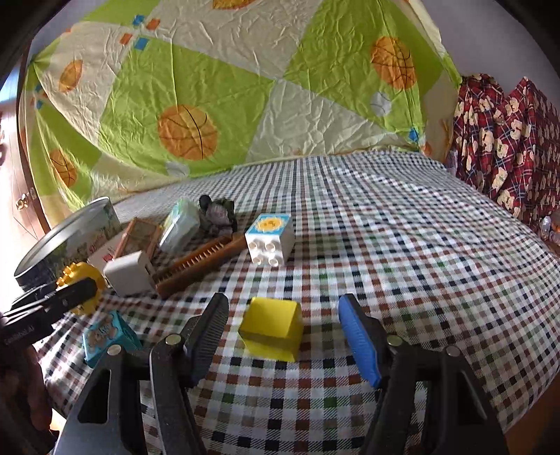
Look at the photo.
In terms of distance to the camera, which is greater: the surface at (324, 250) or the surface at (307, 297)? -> surface at (324, 250)
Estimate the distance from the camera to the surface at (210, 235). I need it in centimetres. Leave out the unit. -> 24.9
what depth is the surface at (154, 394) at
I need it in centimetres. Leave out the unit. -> 4.3
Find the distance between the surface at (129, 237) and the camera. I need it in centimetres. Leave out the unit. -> 19.9
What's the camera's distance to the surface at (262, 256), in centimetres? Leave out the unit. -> 18.6
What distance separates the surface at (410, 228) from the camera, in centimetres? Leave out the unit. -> 20.5
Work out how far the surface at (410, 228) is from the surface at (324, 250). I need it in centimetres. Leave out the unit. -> 10.4
